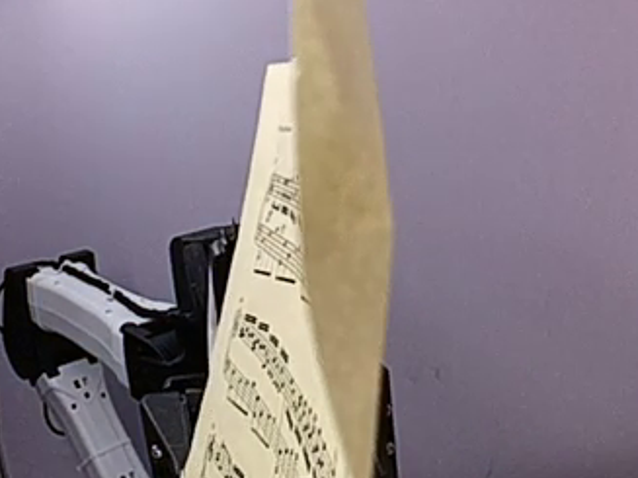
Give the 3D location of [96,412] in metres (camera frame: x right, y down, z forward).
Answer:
(-0.213, 0.170, 0.605)

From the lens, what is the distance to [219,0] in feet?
2.234

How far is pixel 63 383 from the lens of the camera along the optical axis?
0.603 m

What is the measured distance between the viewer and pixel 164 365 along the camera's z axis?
1.410 feet

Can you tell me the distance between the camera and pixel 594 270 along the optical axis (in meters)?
0.822

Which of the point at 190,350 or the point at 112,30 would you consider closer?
the point at 190,350

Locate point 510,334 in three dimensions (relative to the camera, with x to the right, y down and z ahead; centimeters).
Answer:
(24.5, 12.6, 83.0)

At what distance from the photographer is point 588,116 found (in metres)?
0.766

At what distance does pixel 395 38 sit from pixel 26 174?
447 mm

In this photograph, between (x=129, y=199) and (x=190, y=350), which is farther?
(x=129, y=199)

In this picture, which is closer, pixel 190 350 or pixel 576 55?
pixel 190 350

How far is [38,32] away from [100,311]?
1.162 ft

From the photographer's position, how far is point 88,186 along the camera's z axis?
0.718 metres

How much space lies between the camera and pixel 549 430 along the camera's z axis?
0.876 metres

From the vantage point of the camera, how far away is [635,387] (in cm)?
87.7

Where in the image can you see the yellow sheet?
(332,151)

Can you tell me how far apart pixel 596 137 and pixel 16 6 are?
2.324 feet

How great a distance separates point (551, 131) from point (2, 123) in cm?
64.6
